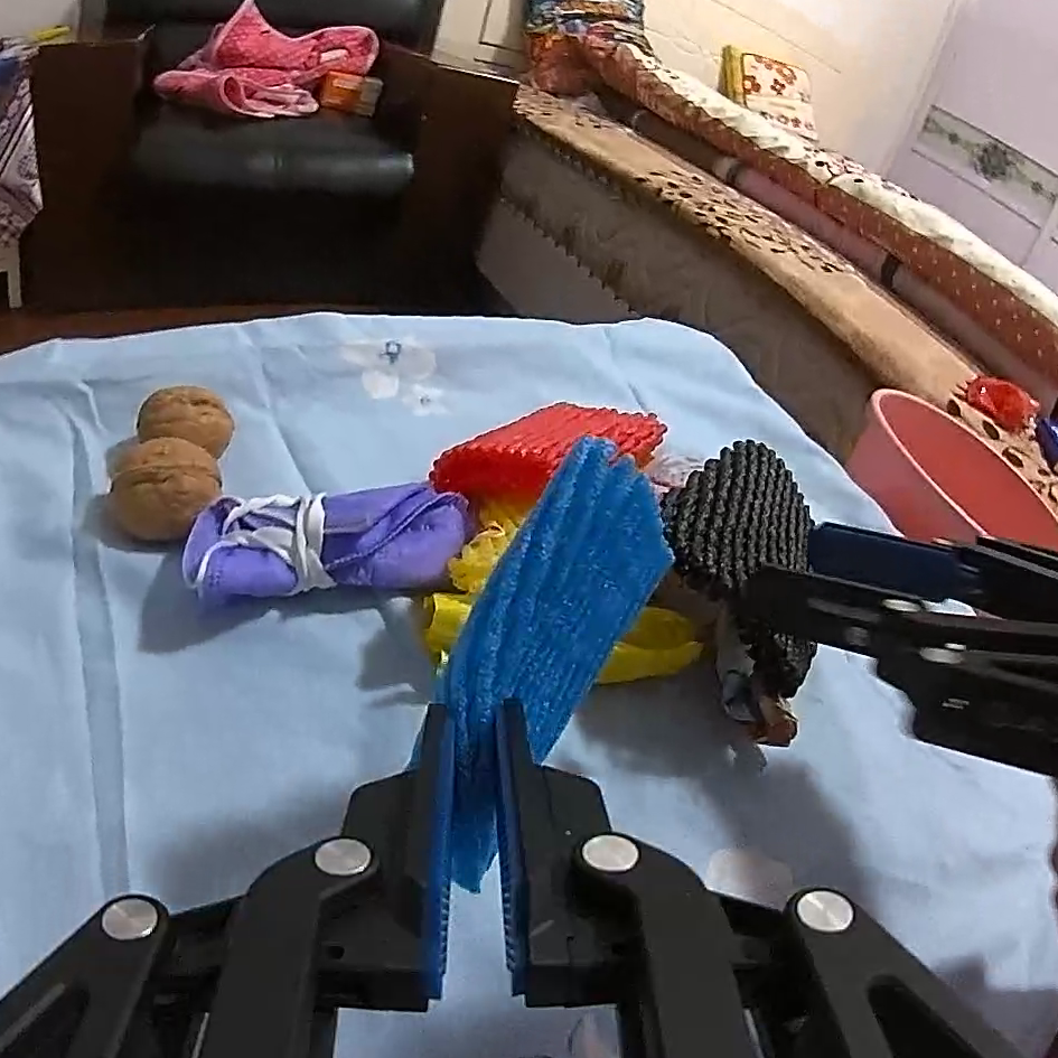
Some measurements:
> Suppose a robot must pull the light blue cloth located at (25, 729), not push it, so it ends up further off-centre in the image. Which side of the light blue cloth located at (25, 729) should the gripper hold, left or right?
left
> To centre the pink bin located at (976, 486) by trimming the frame, which side should I trim, right or left?
left
> Would turning the camera to the left make the light blue cloth located at (25, 729) drift toward the edge of the frame?
no
